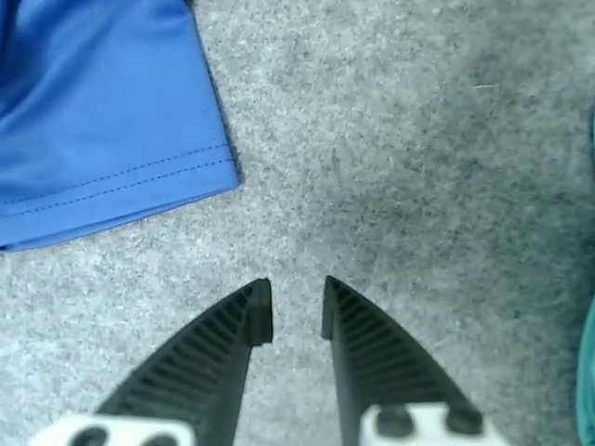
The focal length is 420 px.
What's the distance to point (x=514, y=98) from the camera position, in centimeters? 15.5 centimeters.
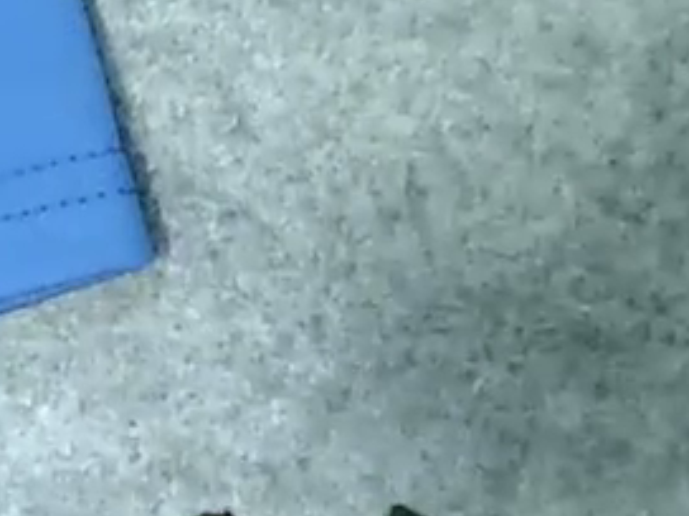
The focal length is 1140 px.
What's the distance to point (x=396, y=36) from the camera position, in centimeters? 16.3 centimeters.
